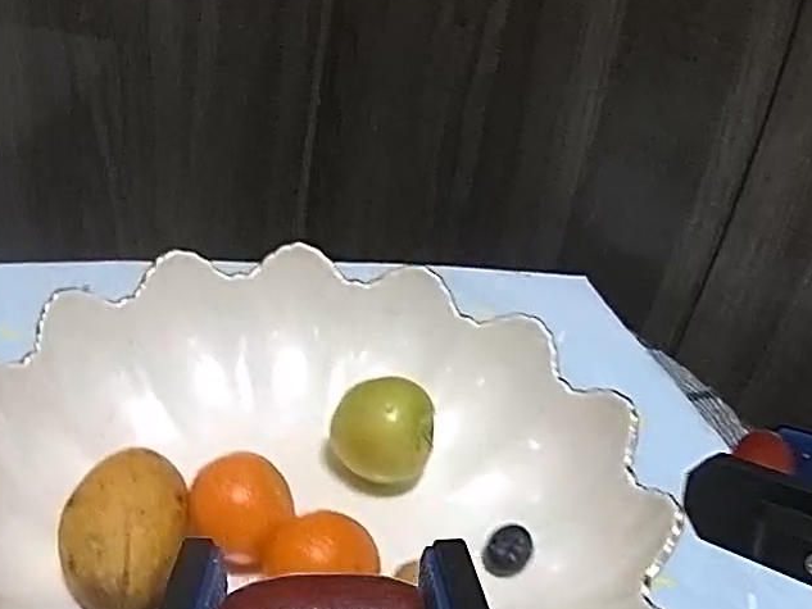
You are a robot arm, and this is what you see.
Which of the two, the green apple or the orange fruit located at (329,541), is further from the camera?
green apple
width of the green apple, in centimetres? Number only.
4.5
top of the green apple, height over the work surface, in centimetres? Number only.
5.0
